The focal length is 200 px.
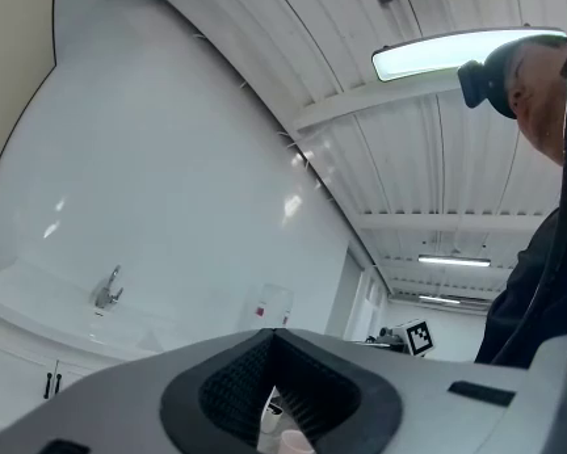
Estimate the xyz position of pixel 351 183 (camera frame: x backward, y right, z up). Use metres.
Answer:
(-2.645, 0.930, 0.608)

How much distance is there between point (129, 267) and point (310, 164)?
221.1cm

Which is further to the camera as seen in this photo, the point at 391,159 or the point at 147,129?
the point at 391,159

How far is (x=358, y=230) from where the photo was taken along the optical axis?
333.6 cm

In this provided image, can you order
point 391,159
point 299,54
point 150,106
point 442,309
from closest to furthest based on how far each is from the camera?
point 150,106
point 299,54
point 391,159
point 442,309

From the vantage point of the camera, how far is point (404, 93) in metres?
1.19

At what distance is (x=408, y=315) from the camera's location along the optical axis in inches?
199.78

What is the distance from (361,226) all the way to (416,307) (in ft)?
13.20

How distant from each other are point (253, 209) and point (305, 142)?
0.94 m

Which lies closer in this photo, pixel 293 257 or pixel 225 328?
pixel 225 328

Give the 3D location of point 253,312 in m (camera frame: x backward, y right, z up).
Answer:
(-1.743, -0.273, -0.807)

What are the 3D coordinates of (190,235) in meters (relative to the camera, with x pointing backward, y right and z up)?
(-1.303, -0.647, -0.056)

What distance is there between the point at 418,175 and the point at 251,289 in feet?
7.31

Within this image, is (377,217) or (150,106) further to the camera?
(377,217)

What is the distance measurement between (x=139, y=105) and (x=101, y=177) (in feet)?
1.75

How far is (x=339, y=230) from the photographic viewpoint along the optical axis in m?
3.12

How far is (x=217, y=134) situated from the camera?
1.46 m

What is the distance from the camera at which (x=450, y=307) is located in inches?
174.54

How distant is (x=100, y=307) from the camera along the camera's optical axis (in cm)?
79.4

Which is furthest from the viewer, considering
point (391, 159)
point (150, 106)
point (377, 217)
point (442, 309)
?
point (442, 309)

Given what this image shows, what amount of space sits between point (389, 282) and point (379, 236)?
222.1 cm

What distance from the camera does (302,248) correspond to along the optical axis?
232.7cm

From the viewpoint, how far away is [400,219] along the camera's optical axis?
9.207ft
